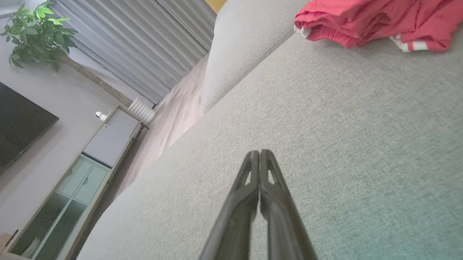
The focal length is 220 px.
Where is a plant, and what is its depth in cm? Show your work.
Position in the image: (37, 38)
Edges: (35, 63), (41, 3)
Span in the image = √((41 − 35)² + (63 − 3)²) = 60 px
True span ≈ 71.4 cm
Depth = focal length × true span ÷ span in the image = 220 × 71.4 ÷ 60 = 261.8 cm
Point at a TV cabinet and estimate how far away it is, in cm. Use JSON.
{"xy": [67, 192], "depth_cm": 182.7}
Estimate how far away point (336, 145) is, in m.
0.173
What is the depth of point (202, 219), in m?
0.231
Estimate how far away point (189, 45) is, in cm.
350.7
